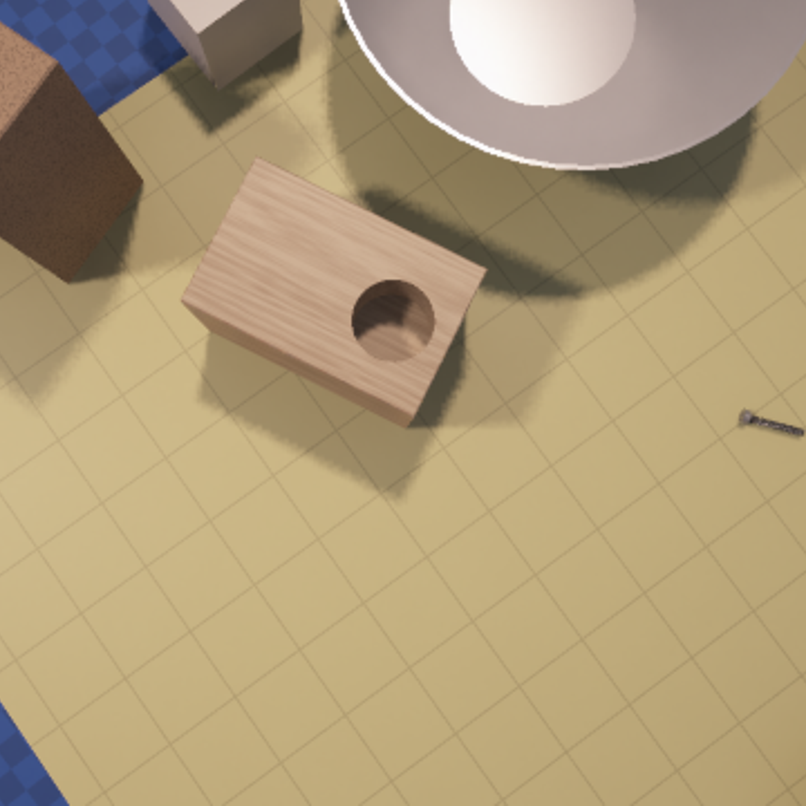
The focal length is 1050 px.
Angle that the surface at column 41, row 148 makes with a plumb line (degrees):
0
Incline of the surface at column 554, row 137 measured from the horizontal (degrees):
56
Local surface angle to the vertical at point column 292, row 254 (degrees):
90
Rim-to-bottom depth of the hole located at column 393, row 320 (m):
0.026
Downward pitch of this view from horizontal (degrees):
85
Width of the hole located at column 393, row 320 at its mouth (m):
0.026
